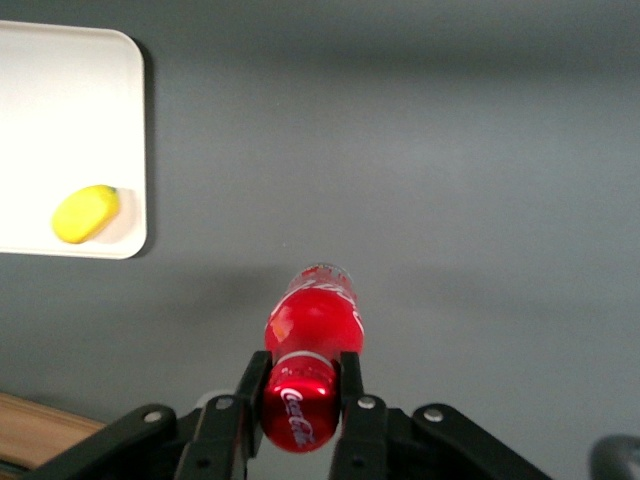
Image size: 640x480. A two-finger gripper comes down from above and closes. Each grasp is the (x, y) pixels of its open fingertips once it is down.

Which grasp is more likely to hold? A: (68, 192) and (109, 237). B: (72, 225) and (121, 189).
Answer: A

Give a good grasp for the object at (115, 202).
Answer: [[70, 190], [112, 233]]

